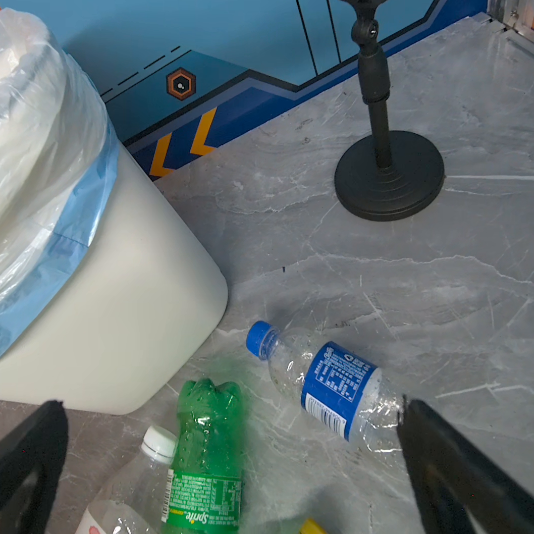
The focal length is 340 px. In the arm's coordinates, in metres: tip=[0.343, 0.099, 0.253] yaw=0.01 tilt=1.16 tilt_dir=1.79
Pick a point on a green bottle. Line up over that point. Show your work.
Green bottle: pixel (201, 506)
Going straight down, the gripper lands at: (363, 467)
Offset right in the picture ≈ -0.113 m
Offset up in the picture ≈ -0.022 m
Picture right, in the arm's axes = (cos(yaw), sin(yaw)) = (cos(0.01), sin(0.01)) = (1.000, 0.010)
Picture up, in the arm's axes = (-sin(yaw), cos(yaw)) = (-0.010, 1.000)
Move = offset right * picture right + offset up * picture up = -0.113 * (1.000, 0.010) + (-0.022) * (-0.010, 1.000) = (-0.113, -0.023) m
Goal = tip + move = (0.343, 0.099) + (-0.113, -0.023) = (0.230, 0.076) m
Length of the move = sqrt((-0.113)^2 + (-0.023)^2) = 0.115 m
Already lined up (within 0.02 m)? 0.115 >= 0.02, so no
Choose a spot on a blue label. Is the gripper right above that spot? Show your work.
Blue label: pixel (339, 372)
Going straight down, the gripper lands at: (363, 467)
Offset right in the picture ≈ 0.004 m
Offset up in the picture ≈ 0.054 m
Picture right, in the arm's axes = (cos(yaw), sin(yaw)) = (cos(0.01), sin(0.01)) = (1.000, 0.010)
Picture up, in the arm's axes = (-sin(yaw), cos(yaw)) = (-0.010, 1.000)
Move = offset right * picture right + offset up * picture up = 0.004 * (1.000, 0.010) + 0.054 * (-0.010, 1.000) = (0.003, 0.054) m
Goal = tip + move = (0.343, 0.099) + (0.003, 0.054) = (0.346, 0.153) m
Length of the move = sqrt(0.003^2 + 0.054^2) = 0.054 m
Lined up (within 0.02 m)? 0.054 >= 0.02, so no
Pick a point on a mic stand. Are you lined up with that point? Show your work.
Mic stand: pixel (390, 172)
Going straight down, the gripper lands at: (363, 467)
Offset right in the picture ≈ 0.090 m
Offset up in the picture ≈ 0.247 m
Picture right, in the arm's axes = (cos(yaw), sin(yaw)) = (cos(0.01), sin(0.01)) = (1.000, 0.010)
Picture up, in the arm's axes = (-sin(yaw), cos(yaw)) = (-0.010, 1.000)
Move = offset right * picture right + offset up * picture up = 0.090 * (1.000, 0.010) + 0.247 * (-0.010, 1.000) = (0.088, 0.248) m
Goal = tip + move = (0.343, 0.099) + (0.088, 0.248) = (0.431, 0.347) m
Length of the move = sqrt(0.088^2 + 0.248^2) = 0.263 m
Lined up (within 0.02 m)? 0.263 >= 0.02, so no
